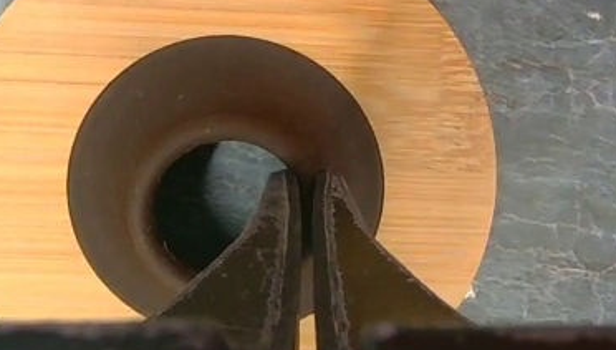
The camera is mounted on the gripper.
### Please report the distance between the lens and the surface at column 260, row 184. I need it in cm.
16.8

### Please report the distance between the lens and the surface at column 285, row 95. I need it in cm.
14.8

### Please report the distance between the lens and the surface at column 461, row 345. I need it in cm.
3.4

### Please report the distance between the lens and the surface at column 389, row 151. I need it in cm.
15.6

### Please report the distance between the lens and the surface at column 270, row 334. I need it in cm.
7.4

